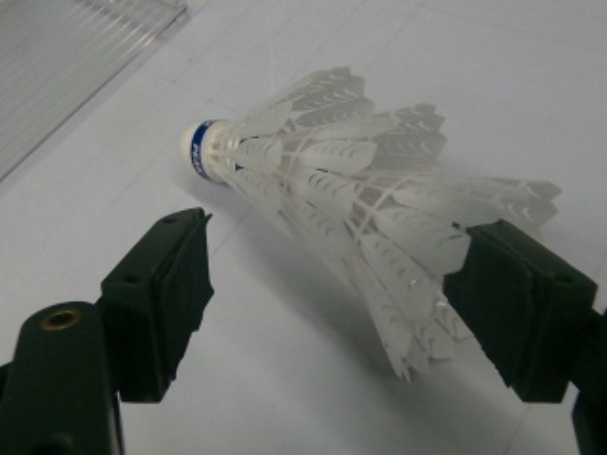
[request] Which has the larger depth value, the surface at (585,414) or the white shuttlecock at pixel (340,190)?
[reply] white shuttlecock at pixel (340,190)
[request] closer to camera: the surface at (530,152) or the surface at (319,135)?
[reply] surface at (319,135)
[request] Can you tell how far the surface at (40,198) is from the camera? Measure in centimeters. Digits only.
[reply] 20.1
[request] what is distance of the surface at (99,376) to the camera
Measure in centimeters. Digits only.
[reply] 5.5
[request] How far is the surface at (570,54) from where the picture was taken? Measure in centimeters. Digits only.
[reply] 18.1
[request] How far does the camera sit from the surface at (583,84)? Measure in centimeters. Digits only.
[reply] 17.3
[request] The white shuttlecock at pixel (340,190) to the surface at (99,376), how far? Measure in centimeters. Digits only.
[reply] 8.0
